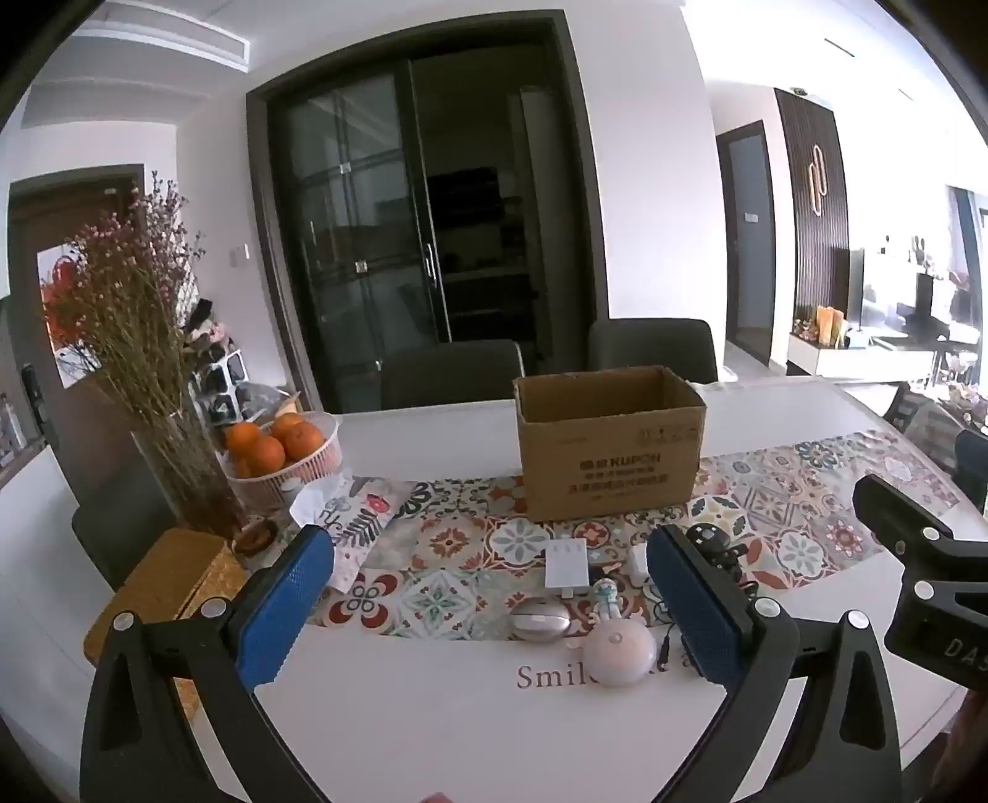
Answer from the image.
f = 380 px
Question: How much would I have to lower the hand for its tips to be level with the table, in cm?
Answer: I'd estimate 26.6 centimetres.

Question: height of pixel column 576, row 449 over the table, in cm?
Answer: It's 11.8 centimetres up.

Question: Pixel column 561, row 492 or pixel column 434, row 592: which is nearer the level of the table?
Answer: Pixel column 434, row 592 is lower.

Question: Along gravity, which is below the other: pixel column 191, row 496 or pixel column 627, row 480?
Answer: Pixel column 627, row 480 is lower.

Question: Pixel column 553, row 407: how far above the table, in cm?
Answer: It's 10.5 centimetres up.

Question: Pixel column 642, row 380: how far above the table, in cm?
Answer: Its height is 13.7 centimetres.

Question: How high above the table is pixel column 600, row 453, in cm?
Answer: It's 10.9 centimetres up.

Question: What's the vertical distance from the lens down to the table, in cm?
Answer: It's 35.6 centimetres up.

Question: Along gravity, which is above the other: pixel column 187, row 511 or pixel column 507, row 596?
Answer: Pixel column 187, row 511 is higher.

